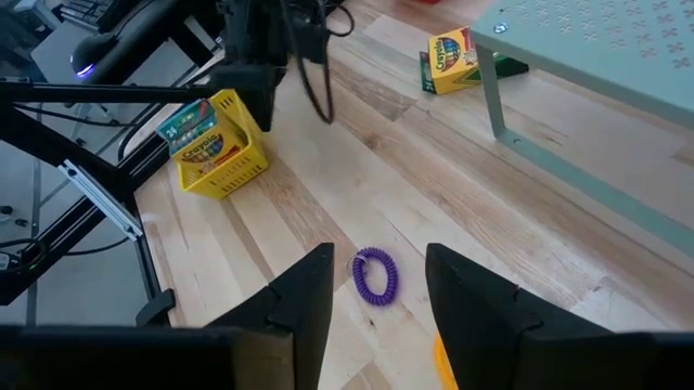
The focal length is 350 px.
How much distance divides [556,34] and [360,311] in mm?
267

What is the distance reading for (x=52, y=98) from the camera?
18.37 inches

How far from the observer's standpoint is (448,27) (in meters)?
0.47

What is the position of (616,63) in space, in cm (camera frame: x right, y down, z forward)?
(14.9, -7.4, 19.3)

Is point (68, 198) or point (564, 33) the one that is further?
point (68, 198)

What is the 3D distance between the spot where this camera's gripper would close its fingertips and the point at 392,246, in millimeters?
245

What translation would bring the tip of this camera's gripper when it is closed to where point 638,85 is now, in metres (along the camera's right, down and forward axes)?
(0.142, -0.077, 0.074)

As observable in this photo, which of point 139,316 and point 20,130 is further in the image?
point 20,130

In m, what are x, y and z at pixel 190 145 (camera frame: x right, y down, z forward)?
(-0.188, -0.061, 0.419)

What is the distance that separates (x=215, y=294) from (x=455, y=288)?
0.39 meters

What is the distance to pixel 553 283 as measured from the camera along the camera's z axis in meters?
0.28

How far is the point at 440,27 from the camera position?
474 millimetres

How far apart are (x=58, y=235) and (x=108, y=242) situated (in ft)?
0.38

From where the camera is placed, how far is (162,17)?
0.81m

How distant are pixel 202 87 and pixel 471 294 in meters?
0.59

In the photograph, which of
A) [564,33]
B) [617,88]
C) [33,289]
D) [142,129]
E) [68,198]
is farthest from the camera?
[68,198]

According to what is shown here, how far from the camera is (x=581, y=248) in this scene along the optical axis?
27.9 centimetres

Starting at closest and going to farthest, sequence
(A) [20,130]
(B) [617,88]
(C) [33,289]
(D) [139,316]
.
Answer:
(B) [617,88], (D) [139,316], (A) [20,130], (C) [33,289]

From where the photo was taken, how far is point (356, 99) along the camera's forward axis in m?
0.47

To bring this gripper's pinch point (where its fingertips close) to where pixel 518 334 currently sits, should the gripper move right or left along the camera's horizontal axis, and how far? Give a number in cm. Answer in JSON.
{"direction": "right", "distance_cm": 1.8}

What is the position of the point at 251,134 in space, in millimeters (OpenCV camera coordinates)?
(-124, -79, 451)

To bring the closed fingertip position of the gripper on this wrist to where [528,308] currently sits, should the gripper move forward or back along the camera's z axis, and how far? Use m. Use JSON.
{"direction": "back", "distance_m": 0.044}

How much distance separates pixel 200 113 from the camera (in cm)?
42.7

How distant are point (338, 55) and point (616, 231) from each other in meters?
0.42

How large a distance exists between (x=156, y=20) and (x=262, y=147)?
564mm

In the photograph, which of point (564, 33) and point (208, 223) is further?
point (208, 223)

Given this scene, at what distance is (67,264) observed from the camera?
6.967 ft
